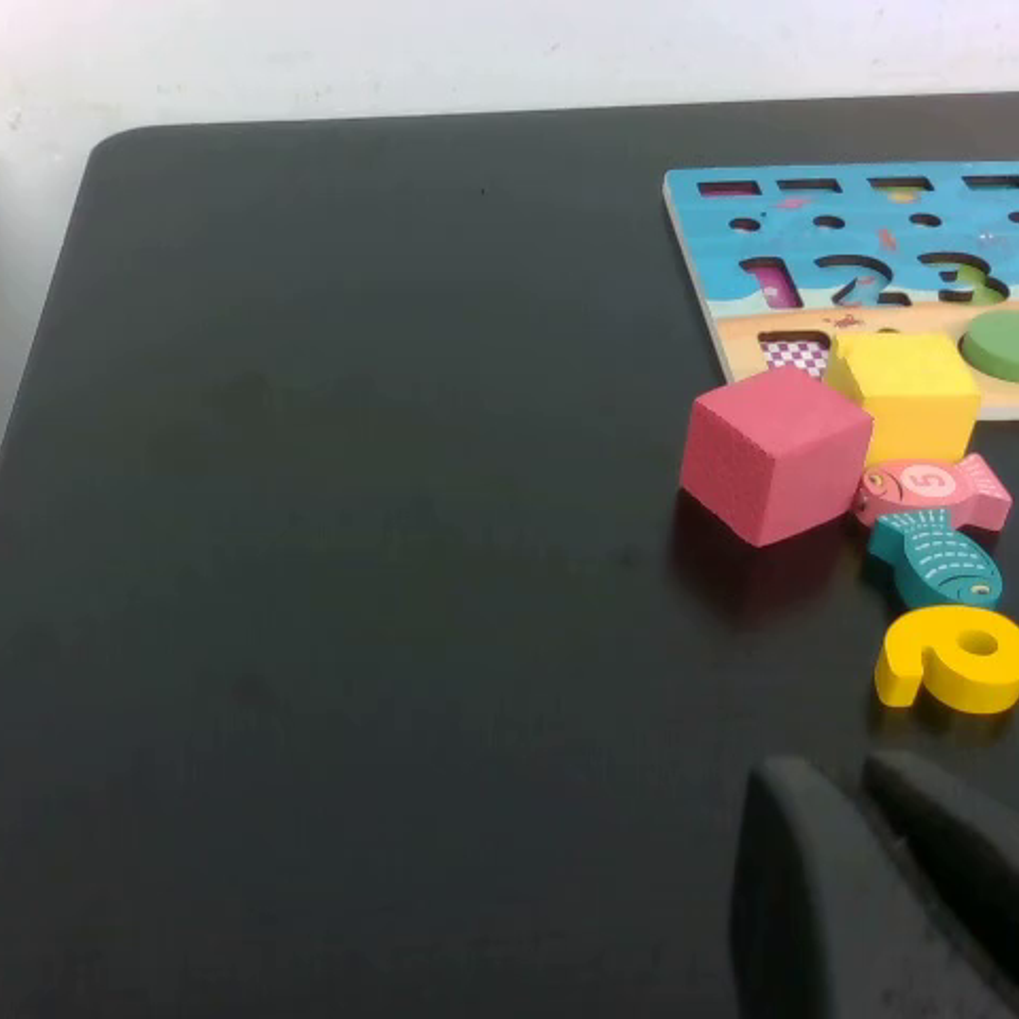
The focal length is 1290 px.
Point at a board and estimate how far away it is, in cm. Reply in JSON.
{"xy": [799, 253], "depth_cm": 53.0}
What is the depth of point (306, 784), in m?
0.325
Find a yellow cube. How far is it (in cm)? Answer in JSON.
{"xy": [911, 381], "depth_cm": 40.0}
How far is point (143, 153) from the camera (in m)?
0.628
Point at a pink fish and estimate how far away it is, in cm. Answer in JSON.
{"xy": [899, 487], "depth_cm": 39.8}
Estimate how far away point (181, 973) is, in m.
0.284
